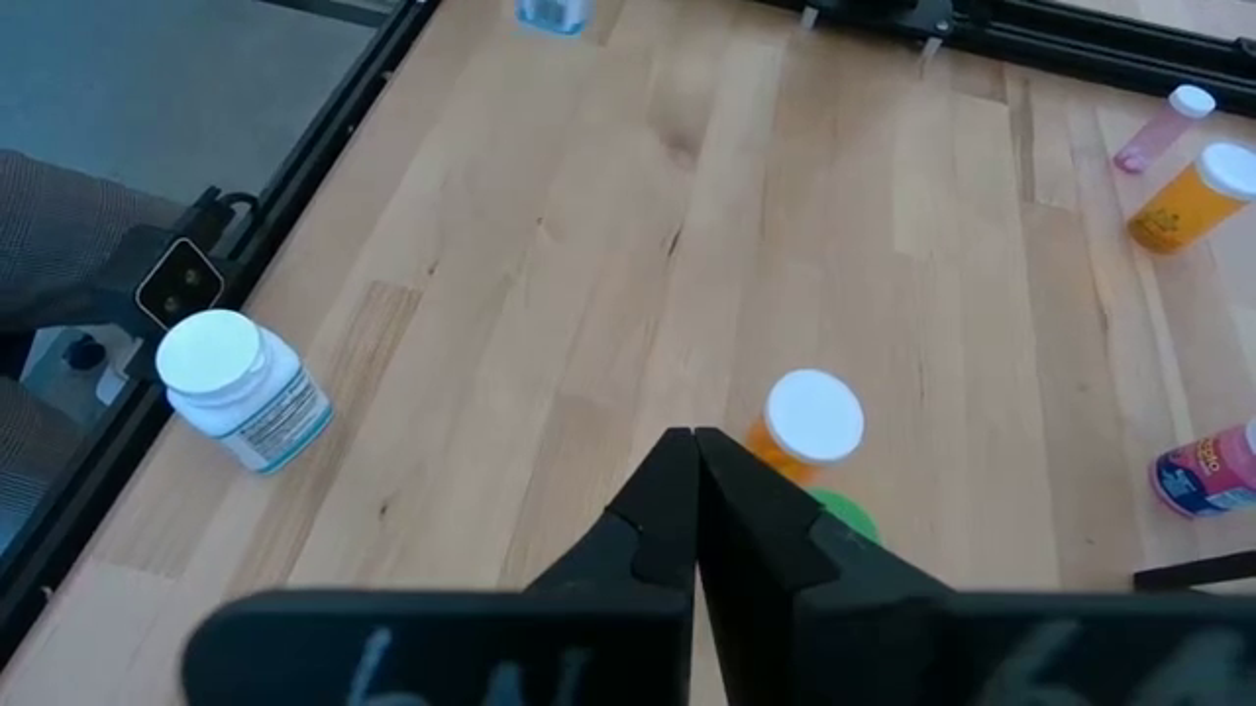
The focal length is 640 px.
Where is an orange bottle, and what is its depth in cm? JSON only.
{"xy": [805, 434], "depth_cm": 27.9}
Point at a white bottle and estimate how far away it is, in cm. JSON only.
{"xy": [246, 395], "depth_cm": 26.4}
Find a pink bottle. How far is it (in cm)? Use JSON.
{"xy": [1192, 104], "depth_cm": 44.2}
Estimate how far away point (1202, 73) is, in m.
0.541
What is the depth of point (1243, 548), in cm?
34.6
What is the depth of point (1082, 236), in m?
0.454
